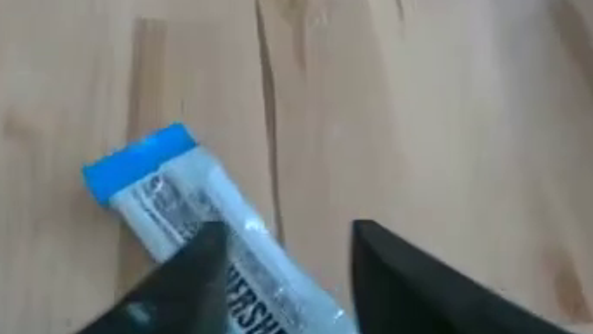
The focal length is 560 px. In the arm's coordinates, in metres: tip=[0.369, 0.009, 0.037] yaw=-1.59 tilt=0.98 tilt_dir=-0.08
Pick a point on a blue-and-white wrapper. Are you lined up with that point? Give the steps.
Blue-and-white wrapper: at (267, 291)
Going straight down, the gripper lands at: (293, 283)
Offset right in the picture ≈ -0.005 m
Offset up in the picture ≈ -0.002 m
Picture right, in the arm's axes = (cos(yaw), sin(yaw)) = (cos(-1.59), sin(-1.59)) = (-0.019, -1.000)
Picture up, in the arm's axes = (-sin(yaw), cos(yaw)) = (1.000, -0.019)
Move = offset right · picture right + offset up · picture up = -0.005 · (-0.019, -1.000) + (-0.002) · (1.000, -0.019) = (-0.002, 0.005) m
New position = tip + move = (0.369, 0.009) + (-0.002, 0.005) = (0.367, 0.014) m
Distance to move = √((-0.002)² + 0.005²) = 0.005 m
Lined up (within 0.02 m)? 0.005 < 0.02, so yes
